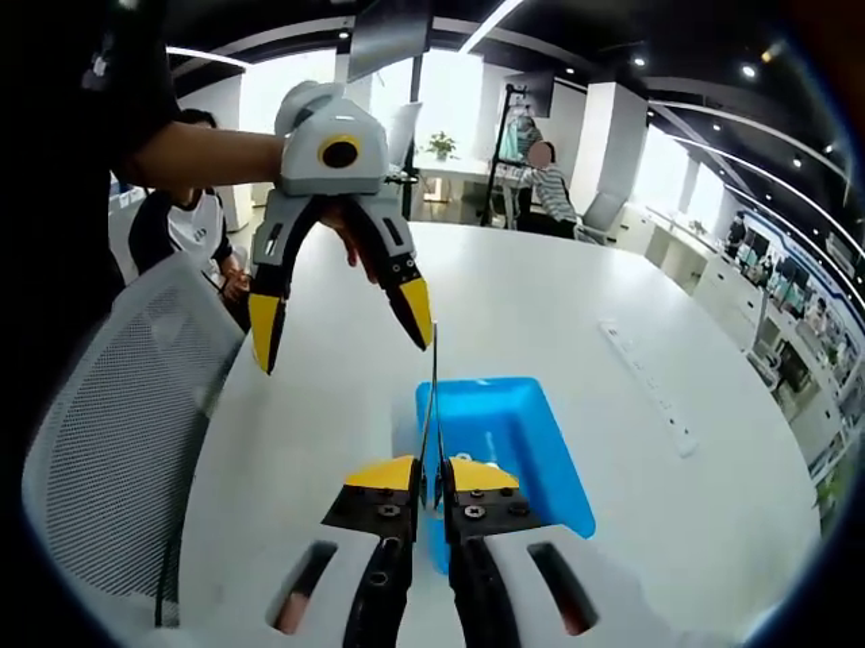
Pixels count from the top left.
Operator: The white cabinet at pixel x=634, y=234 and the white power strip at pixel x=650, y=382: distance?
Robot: The actual distance between the white cabinet at pixel x=634, y=234 and the white power strip at pixel x=650, y=382 is close to 3.162 m.
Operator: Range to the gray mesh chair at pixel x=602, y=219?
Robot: The range from the camera to the gray mesh chair at pixel x=602, y=219 is 1.851 m.
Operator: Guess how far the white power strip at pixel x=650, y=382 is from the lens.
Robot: Seen from the camera, the white power strip at pixel x=650, y=382 lies at a depth of 0.350 m.
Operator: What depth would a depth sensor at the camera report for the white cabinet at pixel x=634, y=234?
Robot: By my estimate, the white cabinet at pixel x=634, y=234 is 2.542 m from the camera.
